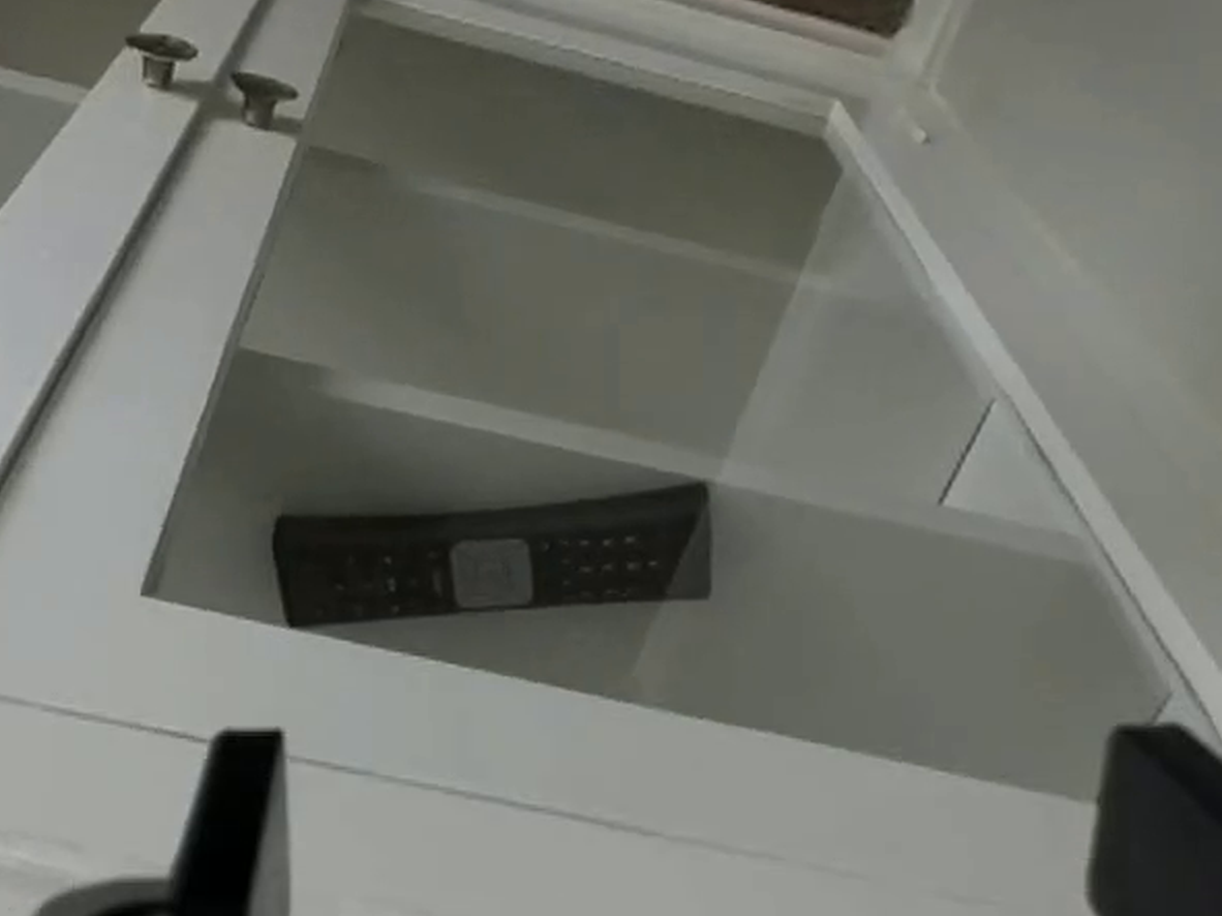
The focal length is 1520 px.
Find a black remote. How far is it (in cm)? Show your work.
Pixel: (594, 548)
Edge pixels: (277, 573), (708, 540)
Span in the image = √((708 − 277)² + (573 − 540)²) = 432 px
Physical span ≈ 16.2 cm
Depth = focal length × physical span ÷ span in the image = 1520 × 16.2 ÷ 432 = 57.0 cm
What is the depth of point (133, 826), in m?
0.318
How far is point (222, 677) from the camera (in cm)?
36.2
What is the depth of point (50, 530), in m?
0.398
